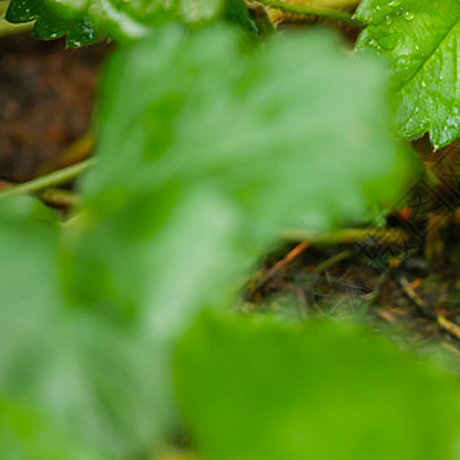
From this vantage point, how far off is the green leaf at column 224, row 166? approximately 14.6 centimetres
